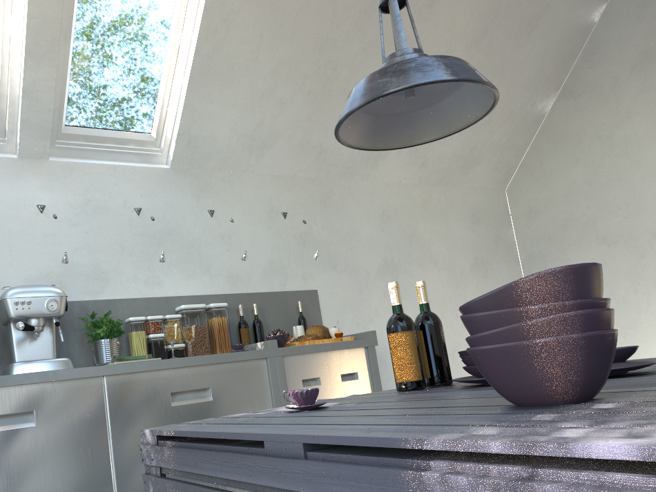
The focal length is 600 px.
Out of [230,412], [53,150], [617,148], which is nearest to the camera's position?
[230,412]

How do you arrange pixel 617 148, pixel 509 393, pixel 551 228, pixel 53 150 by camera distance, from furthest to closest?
pixel 551 228 → pixel 617 148 → pixel 53 150 → pixel 509 393

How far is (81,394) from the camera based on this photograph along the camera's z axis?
2.80 meters

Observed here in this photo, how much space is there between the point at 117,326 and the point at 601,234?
4.07 meters

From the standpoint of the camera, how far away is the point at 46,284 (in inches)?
132

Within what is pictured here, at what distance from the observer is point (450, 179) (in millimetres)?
5627

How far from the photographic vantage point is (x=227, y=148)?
4.20 metres

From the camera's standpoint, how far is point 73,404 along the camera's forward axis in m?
2.76

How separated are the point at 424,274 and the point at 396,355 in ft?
11.0

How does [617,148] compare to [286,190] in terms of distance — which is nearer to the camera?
[286,190]

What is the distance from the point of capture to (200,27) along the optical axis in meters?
3.64

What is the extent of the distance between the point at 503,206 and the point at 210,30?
11.4 feet

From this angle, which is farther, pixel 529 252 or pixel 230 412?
pixel 529 252

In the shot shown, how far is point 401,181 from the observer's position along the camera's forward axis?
5.31 meters

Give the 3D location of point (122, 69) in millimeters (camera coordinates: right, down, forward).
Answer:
(-1256, -1093, 3684)

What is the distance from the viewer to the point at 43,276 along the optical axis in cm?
334

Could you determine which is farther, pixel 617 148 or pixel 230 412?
pixel 617 148

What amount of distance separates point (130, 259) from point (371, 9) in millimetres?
2313

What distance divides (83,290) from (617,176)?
429cm

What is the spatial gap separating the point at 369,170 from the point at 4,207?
2.82m

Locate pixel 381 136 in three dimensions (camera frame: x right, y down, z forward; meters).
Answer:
(0.16, -0.32, 1.88)

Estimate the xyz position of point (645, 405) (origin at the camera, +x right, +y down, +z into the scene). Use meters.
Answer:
(0.42, 0.22, 0.86)

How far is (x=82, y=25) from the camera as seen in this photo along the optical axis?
3426 mm
